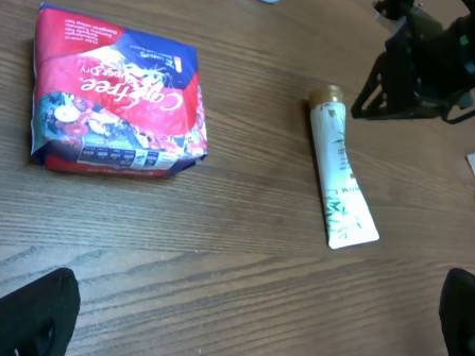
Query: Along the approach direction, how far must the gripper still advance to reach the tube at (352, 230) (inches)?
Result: Around 10.9 in
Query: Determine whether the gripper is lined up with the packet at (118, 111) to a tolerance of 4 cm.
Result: No
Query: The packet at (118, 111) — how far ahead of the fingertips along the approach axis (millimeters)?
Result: Around 178 mm
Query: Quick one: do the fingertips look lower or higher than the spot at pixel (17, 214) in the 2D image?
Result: Lower
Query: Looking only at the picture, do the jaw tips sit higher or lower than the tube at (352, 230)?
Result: Lower
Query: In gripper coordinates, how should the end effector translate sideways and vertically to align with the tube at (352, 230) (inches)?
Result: Right 4.8 in, then down 7.3 in
